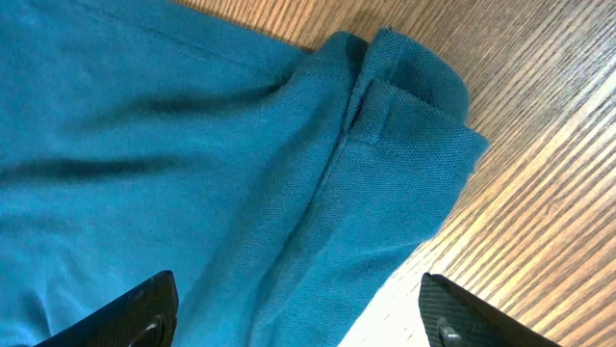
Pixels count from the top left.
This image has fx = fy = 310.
(1) Point 553,98 — depth (centimetres)?
Solution: It's about 13.3cm away.
(2) depth of point 506,120
Use centimetres.
Solution: I'd say 13.9cm.
(3) does point 462,150 sit closer to the lens than point 175,116 does
True or false?
Solution: true
